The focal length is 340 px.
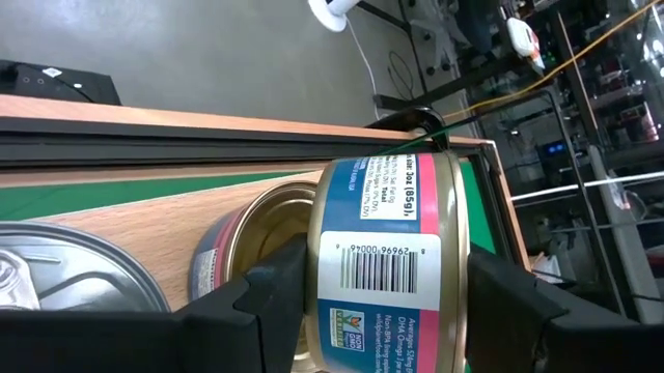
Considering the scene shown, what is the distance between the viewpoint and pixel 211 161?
21.4 centimetres

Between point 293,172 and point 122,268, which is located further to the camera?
point 293,172

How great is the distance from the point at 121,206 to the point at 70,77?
428mm

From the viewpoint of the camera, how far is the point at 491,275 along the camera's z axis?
0.07 metres

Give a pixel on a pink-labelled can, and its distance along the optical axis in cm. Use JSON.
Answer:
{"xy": [244, 244], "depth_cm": 13.5}

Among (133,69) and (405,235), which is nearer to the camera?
(405,235)

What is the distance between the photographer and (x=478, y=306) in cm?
7.4

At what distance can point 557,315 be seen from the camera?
5.7 centimetres

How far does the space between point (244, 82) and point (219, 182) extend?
1.20m

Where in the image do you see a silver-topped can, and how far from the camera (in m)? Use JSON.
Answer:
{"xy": [62, 275], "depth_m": 0.095}

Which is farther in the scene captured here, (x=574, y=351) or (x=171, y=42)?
(x=171, y=42)

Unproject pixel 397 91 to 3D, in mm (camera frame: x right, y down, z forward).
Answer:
(404, -633, 2162)

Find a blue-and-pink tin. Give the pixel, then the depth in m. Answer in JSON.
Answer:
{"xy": [386, 258], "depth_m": 0.087}

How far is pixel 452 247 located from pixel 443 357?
1.10 inches

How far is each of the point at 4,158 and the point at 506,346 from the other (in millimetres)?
186

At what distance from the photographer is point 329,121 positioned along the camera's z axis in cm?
161.2

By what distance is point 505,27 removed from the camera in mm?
1506

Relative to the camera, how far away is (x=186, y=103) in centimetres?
111.5

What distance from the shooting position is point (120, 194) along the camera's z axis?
17.3cm

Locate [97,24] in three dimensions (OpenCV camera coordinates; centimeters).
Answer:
(-69.6, -48.4, 97.2)
